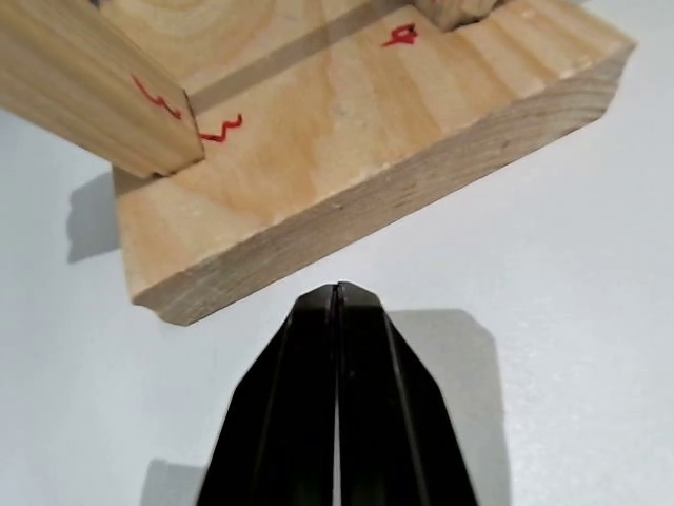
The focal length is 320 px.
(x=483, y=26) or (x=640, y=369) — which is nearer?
(x=640, y=369)

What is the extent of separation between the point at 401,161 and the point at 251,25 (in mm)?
108

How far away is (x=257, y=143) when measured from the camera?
118 mm

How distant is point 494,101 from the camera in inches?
4.01

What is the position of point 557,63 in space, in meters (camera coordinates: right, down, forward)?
(0.071, -0.067, 0.102)

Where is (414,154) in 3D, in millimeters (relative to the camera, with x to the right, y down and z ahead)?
(25, -37, 102)

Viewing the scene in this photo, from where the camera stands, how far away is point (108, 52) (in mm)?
100

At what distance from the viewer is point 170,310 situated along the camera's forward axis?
0.391 feet

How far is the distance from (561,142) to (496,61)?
0.147 ft

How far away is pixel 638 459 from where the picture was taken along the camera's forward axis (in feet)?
0.277

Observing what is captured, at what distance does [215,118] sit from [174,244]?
0.056 metres

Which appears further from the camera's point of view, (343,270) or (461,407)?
(343,270)

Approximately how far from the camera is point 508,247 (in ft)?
0.377

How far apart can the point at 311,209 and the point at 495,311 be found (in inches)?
2.77

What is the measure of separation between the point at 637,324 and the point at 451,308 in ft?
0.178

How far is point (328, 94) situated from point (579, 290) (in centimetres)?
11.0

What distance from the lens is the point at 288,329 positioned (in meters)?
0.074

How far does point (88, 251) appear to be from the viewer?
16.0 cm

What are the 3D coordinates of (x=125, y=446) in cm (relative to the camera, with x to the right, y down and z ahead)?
(-7.8, 6.5, 11.8)

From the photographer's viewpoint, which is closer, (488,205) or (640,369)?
(640,369)

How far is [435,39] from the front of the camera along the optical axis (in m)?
0.118
